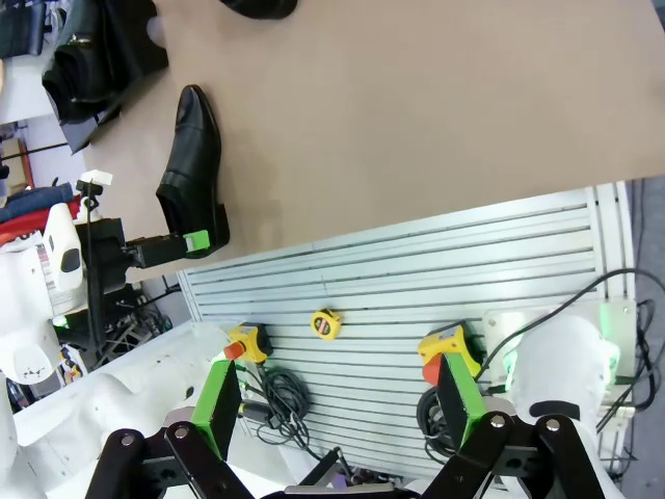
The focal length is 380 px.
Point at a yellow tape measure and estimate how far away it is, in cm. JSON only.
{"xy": [326, 322], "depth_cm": 72.2}
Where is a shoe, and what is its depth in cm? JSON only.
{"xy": [188, 187], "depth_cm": 52.6}
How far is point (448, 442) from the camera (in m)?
0.625
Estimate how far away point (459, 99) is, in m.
0.347
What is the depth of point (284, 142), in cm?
48.8
